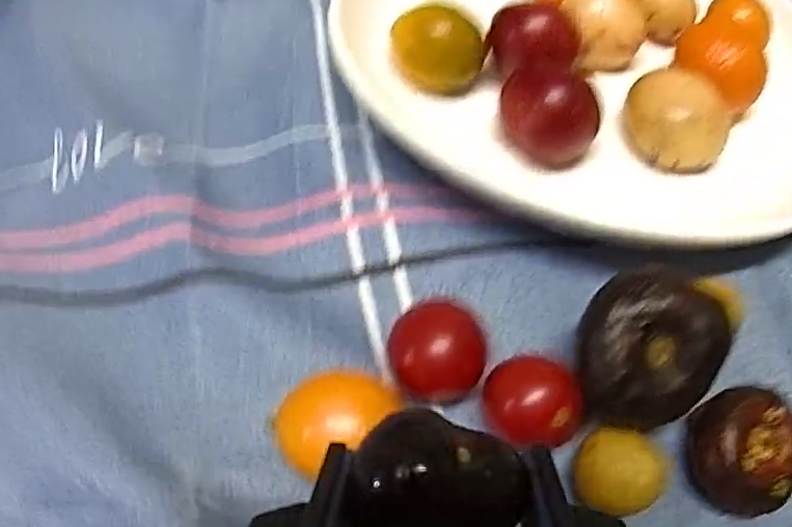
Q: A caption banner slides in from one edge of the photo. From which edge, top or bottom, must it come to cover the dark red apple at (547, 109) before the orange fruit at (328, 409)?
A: Top
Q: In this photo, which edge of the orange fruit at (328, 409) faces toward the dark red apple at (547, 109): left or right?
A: Right
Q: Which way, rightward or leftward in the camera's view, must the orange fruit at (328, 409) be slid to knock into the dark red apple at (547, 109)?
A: Rightward
